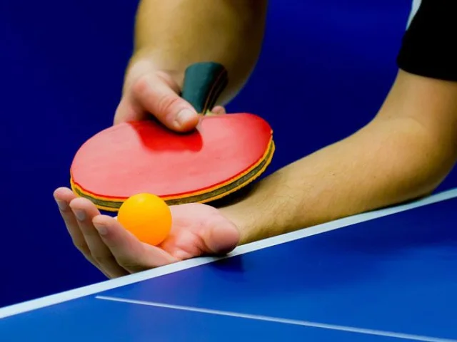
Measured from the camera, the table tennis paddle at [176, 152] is 82.4 cm away.
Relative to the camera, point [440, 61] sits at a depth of 87.2 cm.
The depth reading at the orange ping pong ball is 69.9 cm.
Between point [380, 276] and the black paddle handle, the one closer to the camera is point [380, 276].
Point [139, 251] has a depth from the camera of 68.9 cm.
